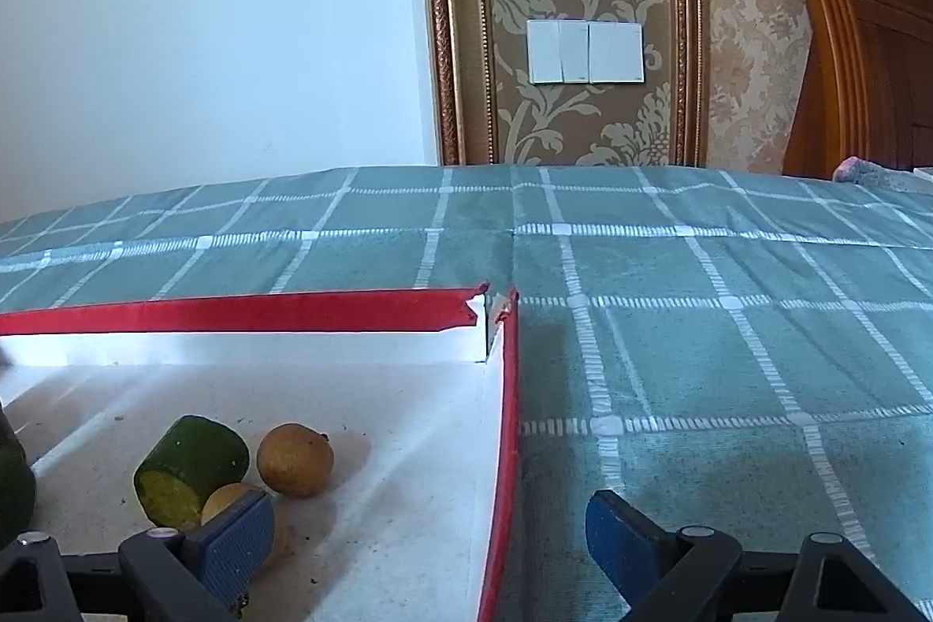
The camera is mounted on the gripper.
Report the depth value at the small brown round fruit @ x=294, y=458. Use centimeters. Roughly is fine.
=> 19 centimeters
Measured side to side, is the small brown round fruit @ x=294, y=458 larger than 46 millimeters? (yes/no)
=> no
